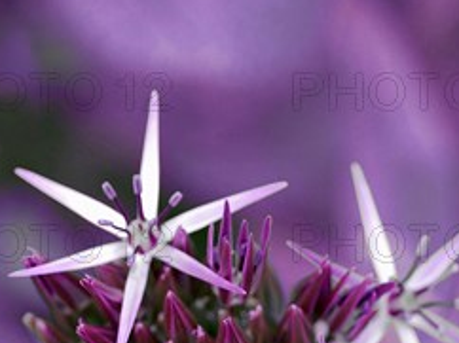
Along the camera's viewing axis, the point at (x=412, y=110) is 20 centimeters out.
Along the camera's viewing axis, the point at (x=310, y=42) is 21 centimeters out.
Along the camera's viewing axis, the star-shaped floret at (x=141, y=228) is 16 centimeters out.
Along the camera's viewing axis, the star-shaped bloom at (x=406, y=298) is 16 centimeters out.
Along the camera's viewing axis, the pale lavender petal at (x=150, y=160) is 16 centimeters out.
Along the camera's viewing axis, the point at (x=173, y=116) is 22 centimeters out.
